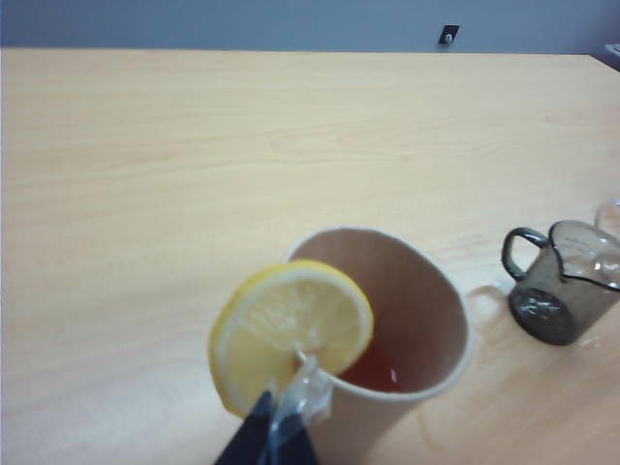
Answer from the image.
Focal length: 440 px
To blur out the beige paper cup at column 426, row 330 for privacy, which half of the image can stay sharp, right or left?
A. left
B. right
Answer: A
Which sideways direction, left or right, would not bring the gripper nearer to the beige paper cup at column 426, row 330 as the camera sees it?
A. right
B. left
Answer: B
